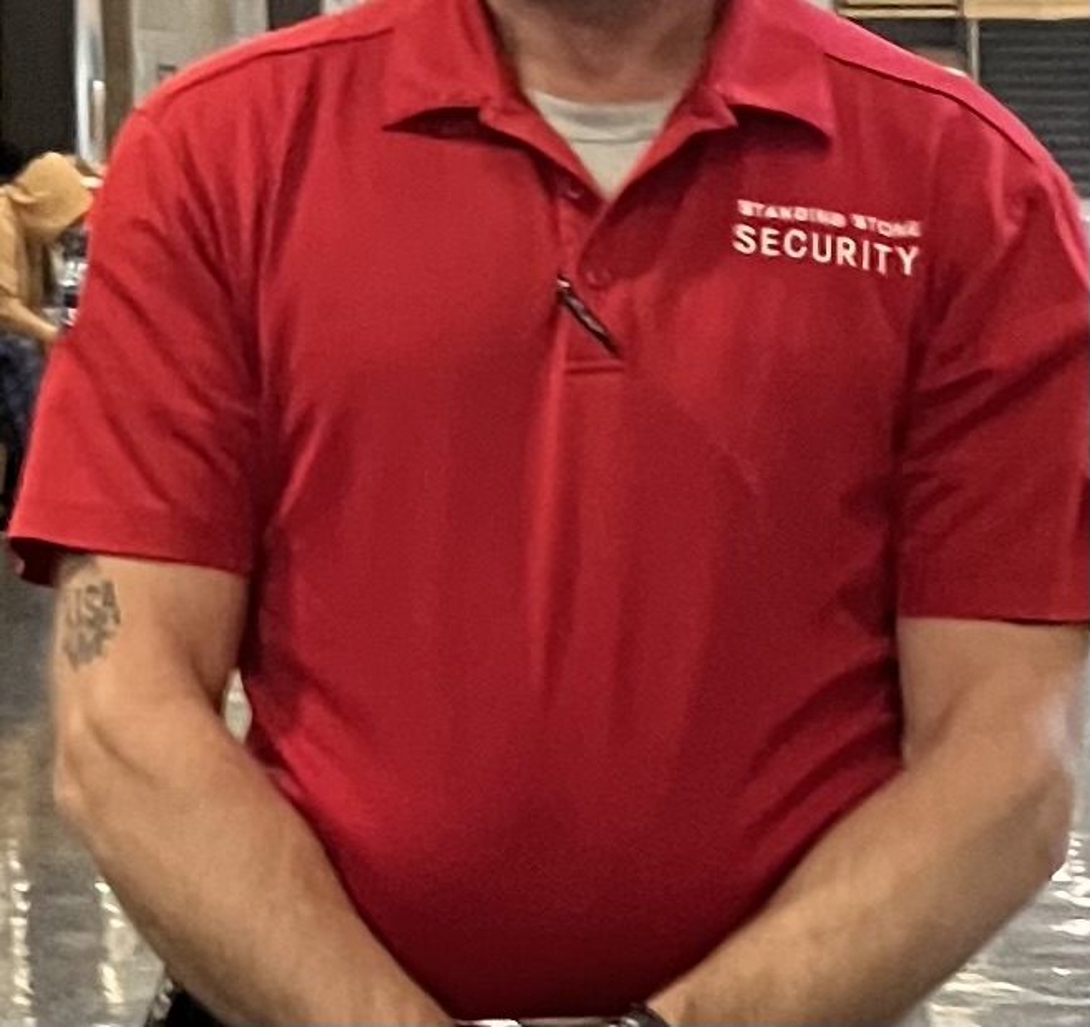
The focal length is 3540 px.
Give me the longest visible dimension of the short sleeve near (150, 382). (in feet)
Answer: ~0.8ft
